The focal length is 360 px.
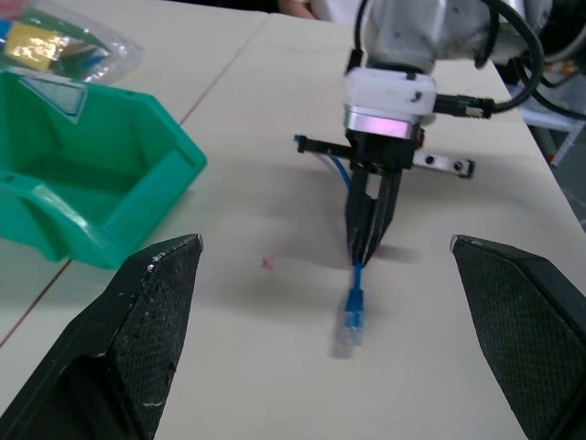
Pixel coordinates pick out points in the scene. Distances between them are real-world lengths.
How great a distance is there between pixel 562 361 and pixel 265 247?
0.682ft

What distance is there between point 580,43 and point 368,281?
216 mm

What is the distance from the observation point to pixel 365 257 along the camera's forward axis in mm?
248

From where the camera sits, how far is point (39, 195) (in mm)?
186

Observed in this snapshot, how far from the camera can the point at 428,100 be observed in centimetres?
21.0

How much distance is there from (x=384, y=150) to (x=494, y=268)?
159 millimetres

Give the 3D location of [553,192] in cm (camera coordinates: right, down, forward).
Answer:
(24.2, -2.7, 33.1)

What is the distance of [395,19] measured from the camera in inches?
8.66

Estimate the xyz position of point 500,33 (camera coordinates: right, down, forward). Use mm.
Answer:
(133, -121, 229)

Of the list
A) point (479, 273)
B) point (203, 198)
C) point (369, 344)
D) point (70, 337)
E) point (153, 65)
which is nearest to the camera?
point (70, 337)

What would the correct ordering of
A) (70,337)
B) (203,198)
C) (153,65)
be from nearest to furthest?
(70,337), (203,198), (153,65)

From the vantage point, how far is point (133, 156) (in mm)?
279

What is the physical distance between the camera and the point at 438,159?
26.0 cm

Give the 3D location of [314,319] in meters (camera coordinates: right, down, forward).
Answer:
(0.013, 0.060, 0.221)

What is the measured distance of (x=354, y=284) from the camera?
9.23 inches

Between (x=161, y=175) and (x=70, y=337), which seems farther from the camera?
(x=161, y=175)

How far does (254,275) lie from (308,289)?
0.122 feet

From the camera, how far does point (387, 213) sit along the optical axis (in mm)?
245

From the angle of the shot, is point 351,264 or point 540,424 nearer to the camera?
point 540,424

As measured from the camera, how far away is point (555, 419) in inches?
2.45

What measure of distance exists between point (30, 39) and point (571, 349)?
0.514 metres

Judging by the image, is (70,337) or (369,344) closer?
(70,337)

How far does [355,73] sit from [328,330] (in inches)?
6.11
